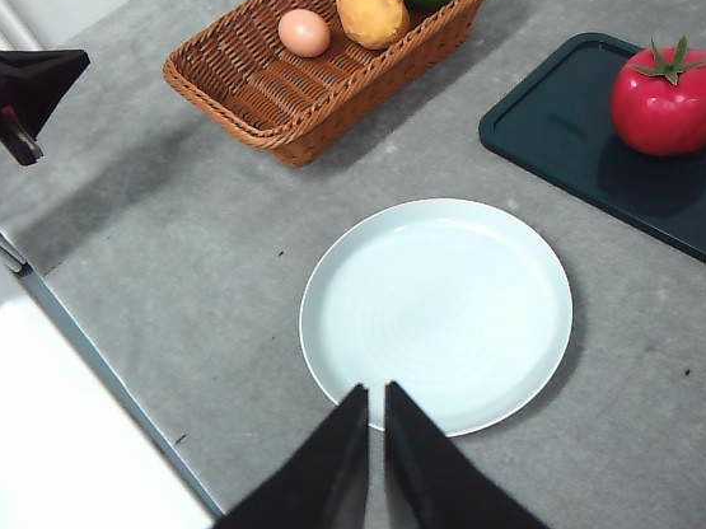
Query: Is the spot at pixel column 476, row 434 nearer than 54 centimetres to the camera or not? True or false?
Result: True.
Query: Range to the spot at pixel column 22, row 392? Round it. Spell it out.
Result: Forty-five centimetres.
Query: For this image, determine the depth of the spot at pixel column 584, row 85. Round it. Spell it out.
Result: Forty-nine centimetres.
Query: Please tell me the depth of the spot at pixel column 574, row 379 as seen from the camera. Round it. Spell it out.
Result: Thirty-six centimetres.
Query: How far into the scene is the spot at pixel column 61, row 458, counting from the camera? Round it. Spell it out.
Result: Forty-one centimetres.
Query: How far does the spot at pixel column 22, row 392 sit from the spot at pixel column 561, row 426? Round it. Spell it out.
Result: Forty centimetres.
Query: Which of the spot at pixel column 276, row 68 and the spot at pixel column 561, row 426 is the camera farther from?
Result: The spot at pixel column 276, row 68.
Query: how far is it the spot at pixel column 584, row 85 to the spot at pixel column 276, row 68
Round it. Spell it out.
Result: Thirty-one centimetres.
